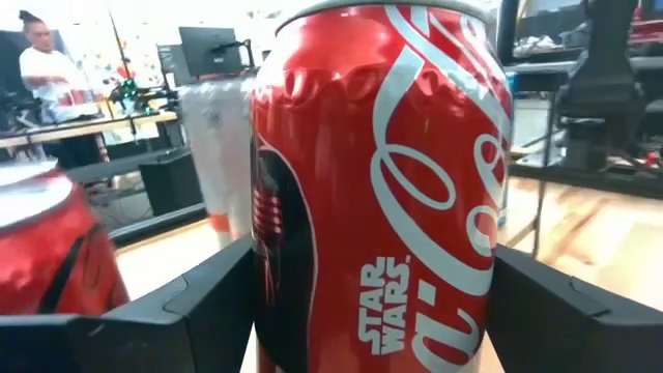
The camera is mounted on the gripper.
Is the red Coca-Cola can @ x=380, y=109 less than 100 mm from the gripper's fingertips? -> Yes
